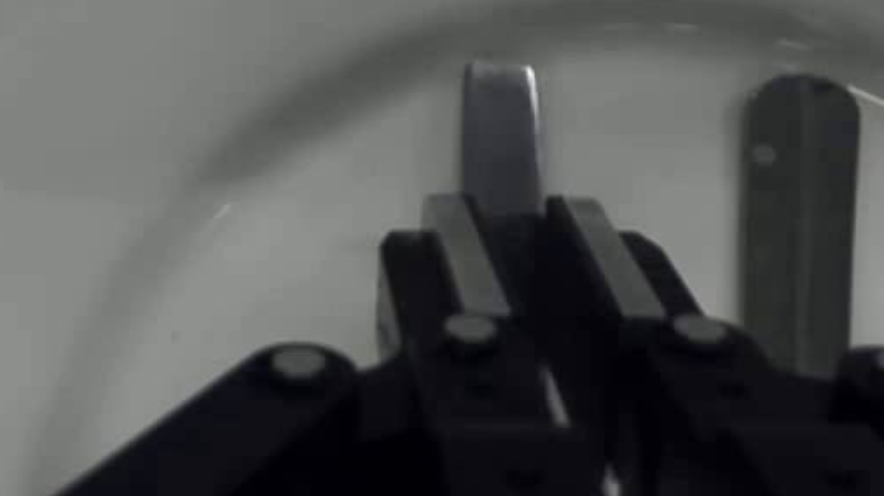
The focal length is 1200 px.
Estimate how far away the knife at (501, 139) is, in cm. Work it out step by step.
Actual span ≈ 2.2 cm
Endpoints: (501, 65), (501, 219)
Apparent span = 219 - 65 = 154 px
Distance from the camera = focal length × actual span / apparent span = 1200 × 2.2 / 154 = 17.1 cm
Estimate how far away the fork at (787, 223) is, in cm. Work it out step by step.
Actual span ≈ 1.6 cm
Endpoints: (738, 221), (855, 227)
Apparent span = √((855 - 738)² + (227 - 221)²) = 117 px
Distance from the camera = focal length × actual span / apparent span = 1200 × 1.6 / 117 = 16.4 cm
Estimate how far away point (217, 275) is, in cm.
17.4
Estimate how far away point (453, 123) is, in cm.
17.6
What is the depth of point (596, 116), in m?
0.18
